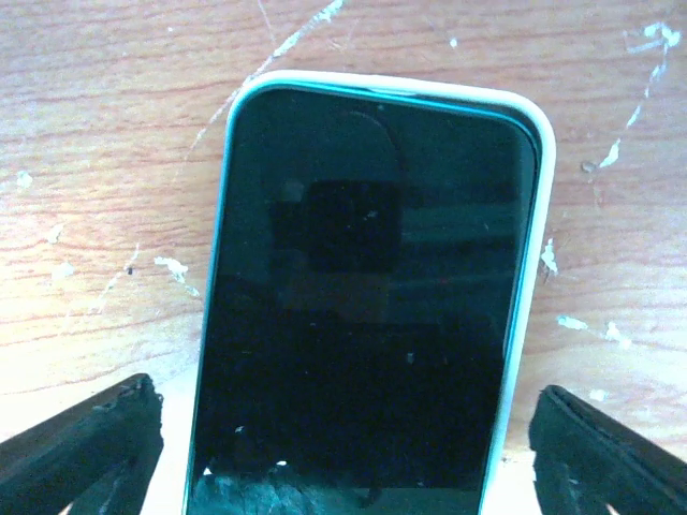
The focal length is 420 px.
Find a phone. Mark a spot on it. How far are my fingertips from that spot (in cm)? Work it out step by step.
Where the fingertips would meet: pixel (349, 398), depth ≈ 9.6 cm
Phone: pixel (382, 208), depth ≈ 9.8 cm
Ahead = object depth - fingertip depth = 9.8 - 9.6 = 0.2 cm
Right of the fingertips ≈ 0.8 cm
Down from the fingertips ≈ -4.3 cm
Total distance = √(ahead² + right² + down²) = √(0.2² + 0.8² + (-4.3)²) = 4.4 cm
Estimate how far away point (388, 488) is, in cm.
10.4
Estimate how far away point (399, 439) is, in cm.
10.2
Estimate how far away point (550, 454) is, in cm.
9.0
